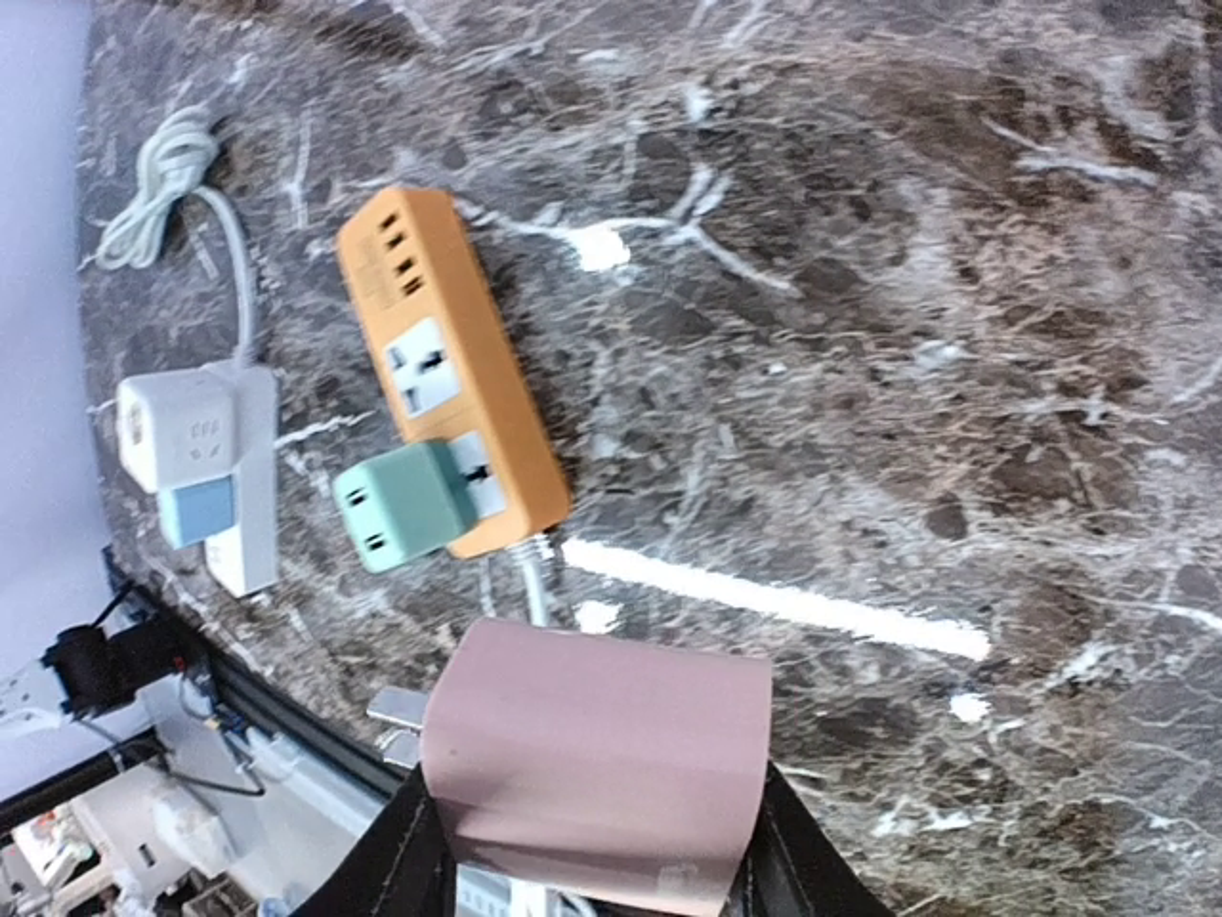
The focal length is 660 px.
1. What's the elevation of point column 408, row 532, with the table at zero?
6.9 centimetres
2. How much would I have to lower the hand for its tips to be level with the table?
15.6 centimetres
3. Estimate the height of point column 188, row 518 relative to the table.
6.6 centimetres
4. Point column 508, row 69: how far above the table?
0.0 centimetres
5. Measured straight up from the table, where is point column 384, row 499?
7.3 centimetres
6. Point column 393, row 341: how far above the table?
3.1 centimetres
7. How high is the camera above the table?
22.2 centimetres
